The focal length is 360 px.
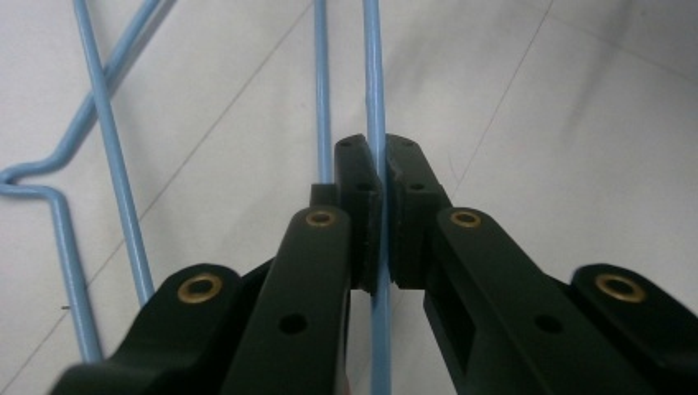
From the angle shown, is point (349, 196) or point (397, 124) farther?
point (397, 124)

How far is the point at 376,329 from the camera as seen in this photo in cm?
9.8

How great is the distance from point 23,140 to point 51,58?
0.037 m

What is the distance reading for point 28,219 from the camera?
0.124 m

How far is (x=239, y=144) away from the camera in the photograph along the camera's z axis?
136mm

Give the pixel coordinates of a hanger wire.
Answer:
(376, 99)

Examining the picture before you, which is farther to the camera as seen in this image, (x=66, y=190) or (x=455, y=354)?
(x=66, y=190)

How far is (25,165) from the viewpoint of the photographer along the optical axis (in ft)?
0.419

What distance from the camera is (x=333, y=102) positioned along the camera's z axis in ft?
0.468

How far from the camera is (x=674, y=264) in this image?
0.129 m

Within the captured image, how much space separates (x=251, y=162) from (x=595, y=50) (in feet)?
0.509

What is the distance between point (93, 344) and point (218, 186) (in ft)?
0.207

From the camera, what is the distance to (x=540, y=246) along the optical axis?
129mm

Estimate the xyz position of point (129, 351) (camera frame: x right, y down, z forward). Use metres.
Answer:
(-0.030, 0.021, 0.049)

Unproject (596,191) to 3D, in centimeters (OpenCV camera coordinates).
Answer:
(9.5, -0.2, 13.6)

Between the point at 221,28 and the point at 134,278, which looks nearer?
the point at 134,278

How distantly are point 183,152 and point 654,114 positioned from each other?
0.190 m

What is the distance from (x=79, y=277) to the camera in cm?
11.9
